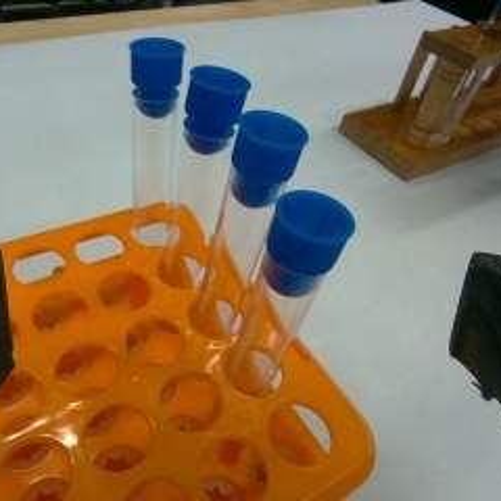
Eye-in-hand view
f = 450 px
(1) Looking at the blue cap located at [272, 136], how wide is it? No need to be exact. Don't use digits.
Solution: fourteen millimetres
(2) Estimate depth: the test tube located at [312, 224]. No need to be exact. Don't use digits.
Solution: ninety-four millimetres
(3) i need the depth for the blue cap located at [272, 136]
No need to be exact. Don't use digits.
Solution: one hundred four millimetres
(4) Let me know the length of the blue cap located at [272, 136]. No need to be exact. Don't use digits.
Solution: twenty-three millimetres
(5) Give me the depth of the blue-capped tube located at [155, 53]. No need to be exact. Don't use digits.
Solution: one hundred twenty-nine millimetres
